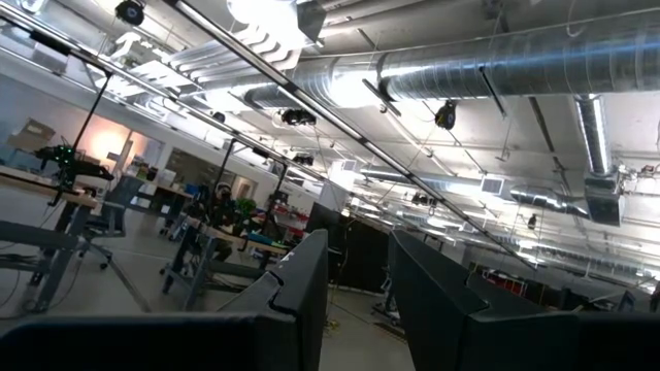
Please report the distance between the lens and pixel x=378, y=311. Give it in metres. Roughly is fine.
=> roughly 4.30 m
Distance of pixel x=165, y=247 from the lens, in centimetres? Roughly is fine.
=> roughly 434 cm
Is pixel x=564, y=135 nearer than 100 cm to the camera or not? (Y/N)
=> N
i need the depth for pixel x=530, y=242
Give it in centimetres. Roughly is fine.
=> roughly 455 cm
